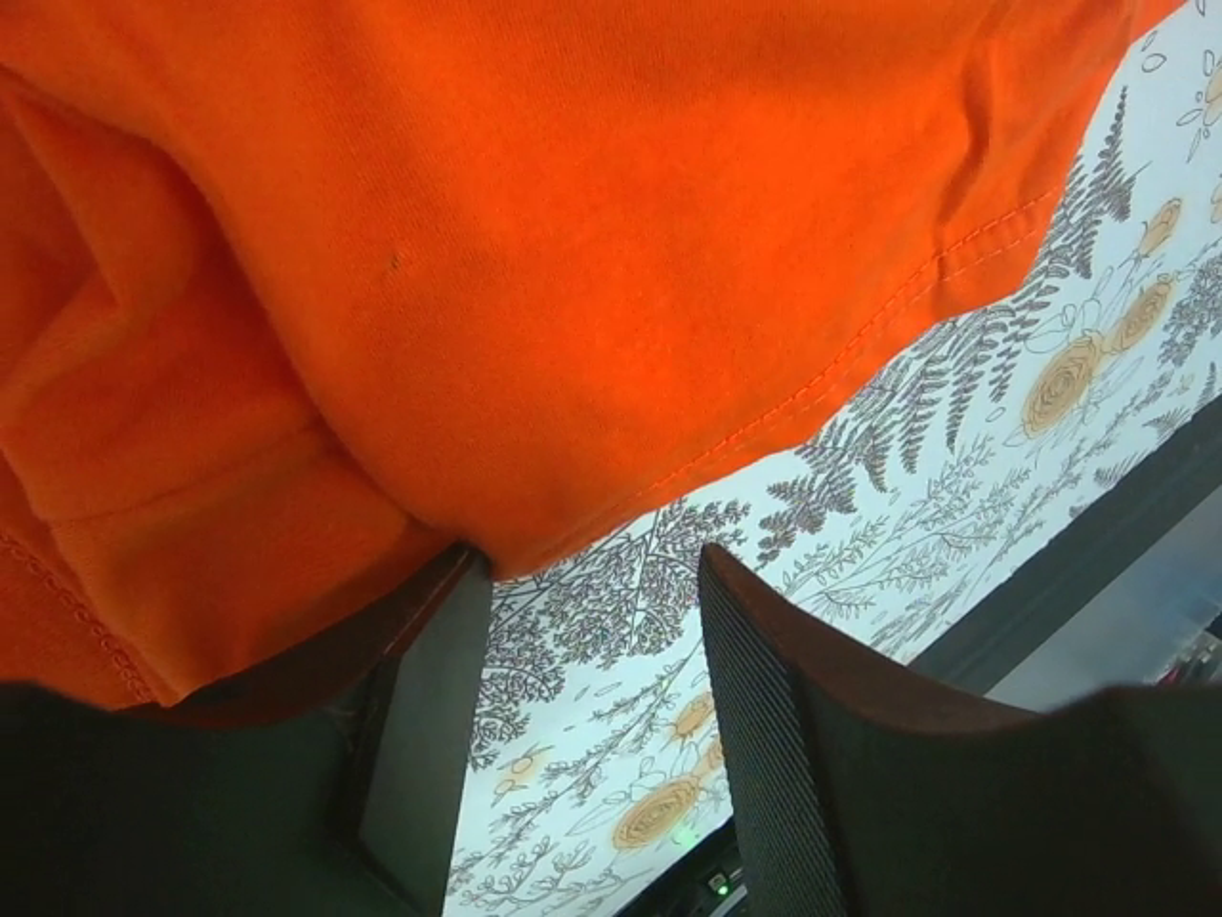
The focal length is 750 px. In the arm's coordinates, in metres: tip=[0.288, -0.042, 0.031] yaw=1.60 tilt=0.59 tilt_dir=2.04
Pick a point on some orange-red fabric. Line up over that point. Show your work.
Orange-red fabric: pixel (379, 281)
Where the gripper would land: (589, 555)
Gap right in the picture: about -0.031 m
Gap up in the picture: about 0.064 m
Picture right, in the arm's axes = (cos(yaw), sin(yaw)) = (cos(1.60), sin(1.60)) = (-0.029, 1.000)
Picture up, in the arm's axes = (-sin(yaw), cos(yaw)) = (-1.000, -0.029)
Move = gap right * picture right + gap up * picture up = -0.031 * (-0.029, 1.000) + 0.064 * (-1.000, -0.029) = (-0.063, -0.033) m
New position = tip + move = (0.288, -0.042) + (-0.063, -0.033) = (0.225, -0.075) m
Distance to move = sqrt((-0.063)^2 + (-0.033)^2) = 0.071 m
Lined up to begin with (within 0.02 m)? 0.071 >= 0.02, so no
